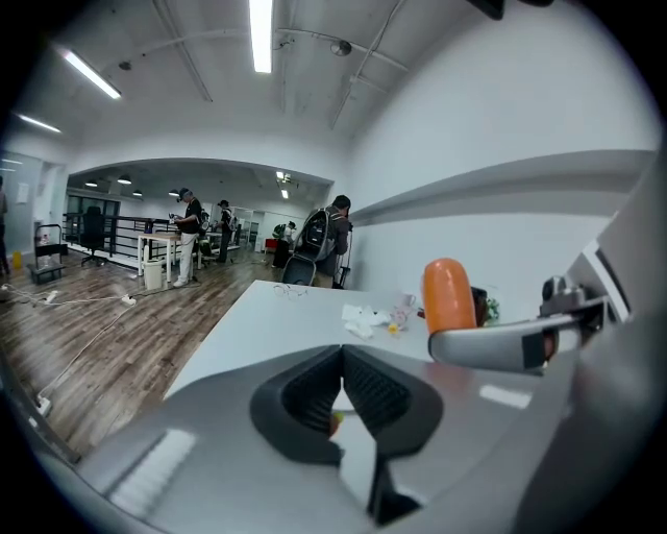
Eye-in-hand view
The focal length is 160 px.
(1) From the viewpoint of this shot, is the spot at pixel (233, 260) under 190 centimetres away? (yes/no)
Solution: no
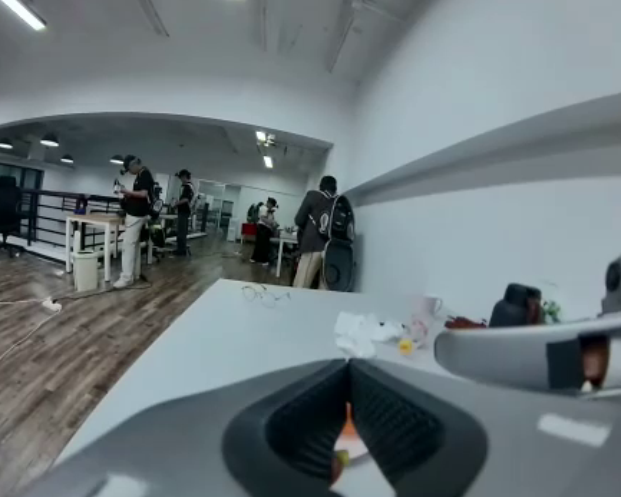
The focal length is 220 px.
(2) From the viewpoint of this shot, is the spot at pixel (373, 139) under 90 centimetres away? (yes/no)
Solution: no
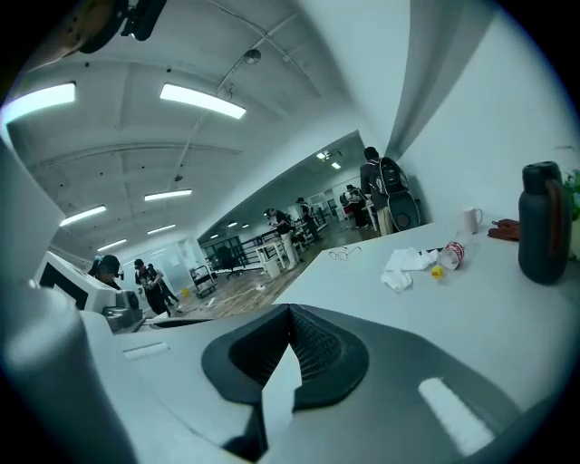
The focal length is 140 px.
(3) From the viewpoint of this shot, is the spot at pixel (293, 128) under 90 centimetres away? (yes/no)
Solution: no
